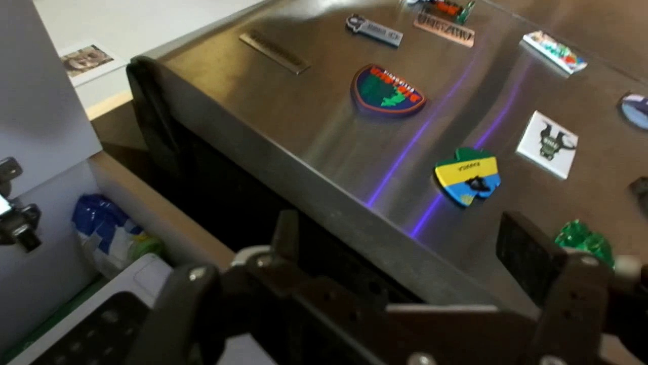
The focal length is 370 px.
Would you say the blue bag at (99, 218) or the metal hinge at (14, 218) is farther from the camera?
blue bag
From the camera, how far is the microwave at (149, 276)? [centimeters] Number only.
36.2
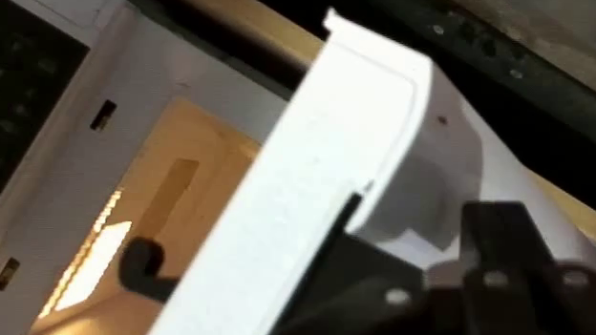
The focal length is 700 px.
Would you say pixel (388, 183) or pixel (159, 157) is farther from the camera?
pixel (159, 157)
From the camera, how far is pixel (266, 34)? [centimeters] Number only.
45.0
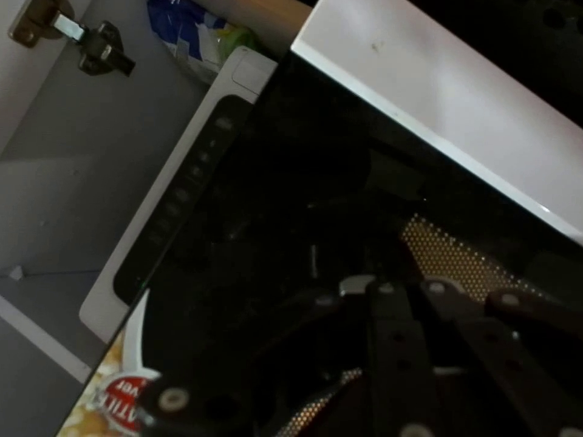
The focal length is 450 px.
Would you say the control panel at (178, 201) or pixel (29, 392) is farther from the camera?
pixel (29, 392)
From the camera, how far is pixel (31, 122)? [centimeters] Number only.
38.8
